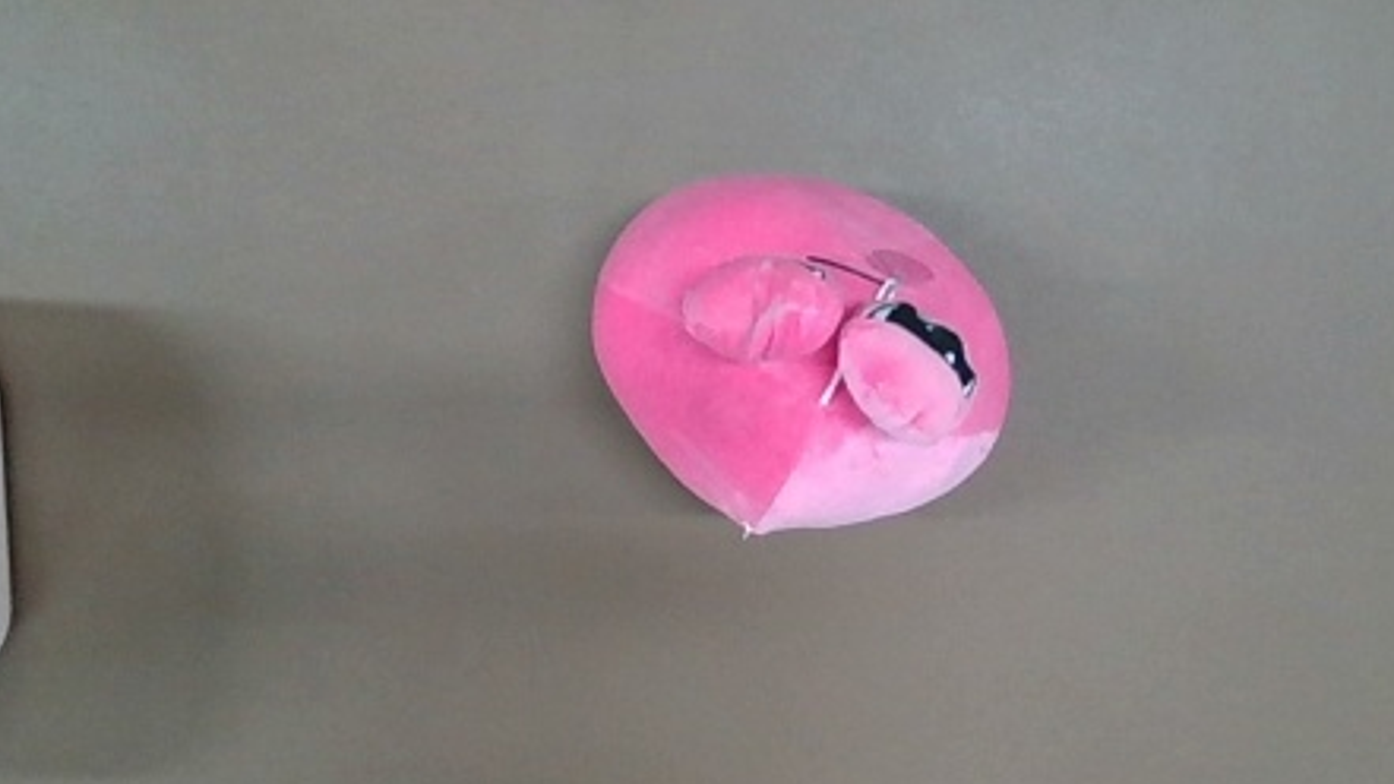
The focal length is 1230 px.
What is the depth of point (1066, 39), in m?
0.593
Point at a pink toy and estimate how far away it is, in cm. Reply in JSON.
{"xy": [804, 352], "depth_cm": 47.1}
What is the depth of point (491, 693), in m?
0.649
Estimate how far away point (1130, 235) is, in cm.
60.5
